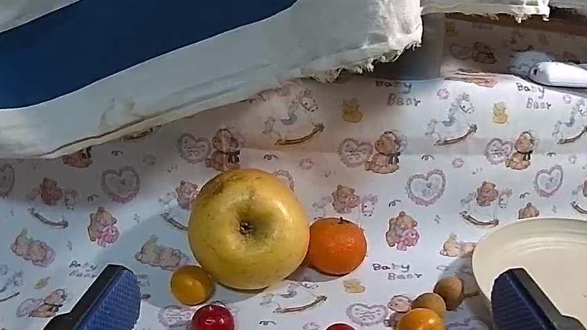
Operator: How wide is the yellow apple, for grasping purposes? (in m)
Robot: 0.08m
Operator: Any idea how far the yellow apple seen at (248, 223) is from the small yellow fruit seen at (191, 284)? (in m)
Robot: 0.06m
